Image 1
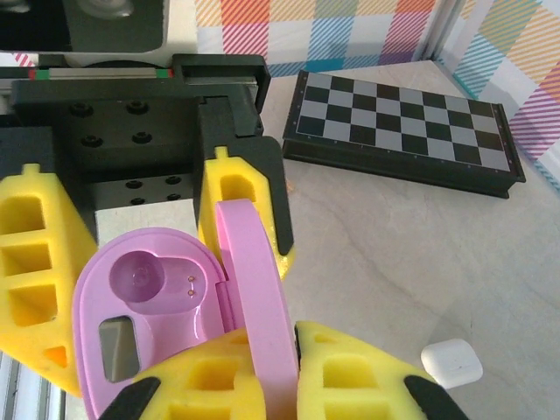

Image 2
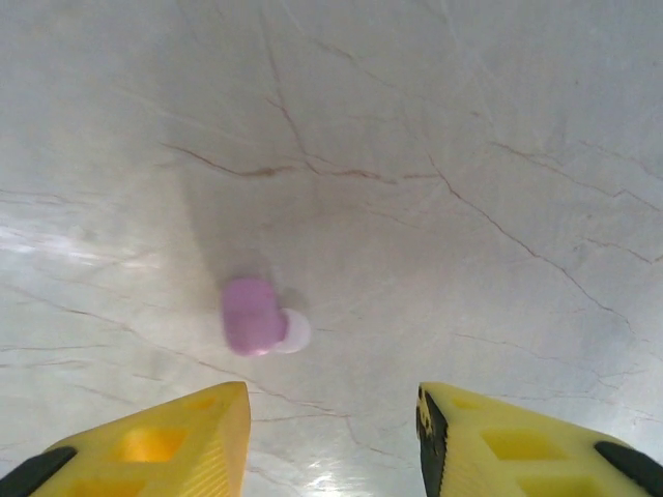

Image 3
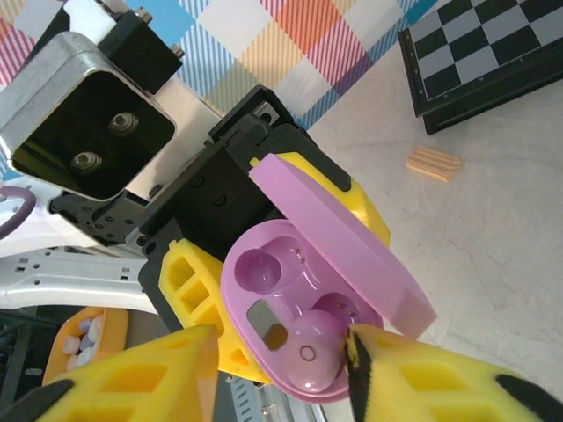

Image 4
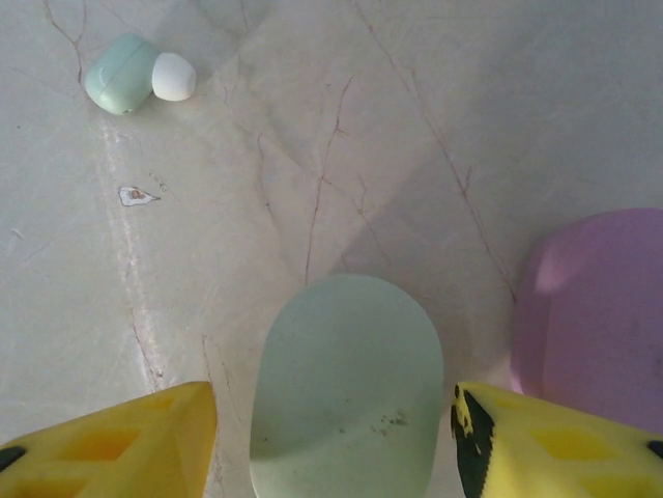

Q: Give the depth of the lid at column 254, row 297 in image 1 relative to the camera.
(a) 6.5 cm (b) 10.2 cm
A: a
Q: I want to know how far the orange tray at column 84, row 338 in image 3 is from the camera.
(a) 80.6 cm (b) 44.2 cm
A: a
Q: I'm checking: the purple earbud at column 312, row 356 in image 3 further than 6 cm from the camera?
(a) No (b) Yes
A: b
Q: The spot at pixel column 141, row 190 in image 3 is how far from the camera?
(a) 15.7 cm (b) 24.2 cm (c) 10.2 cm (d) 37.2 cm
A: a
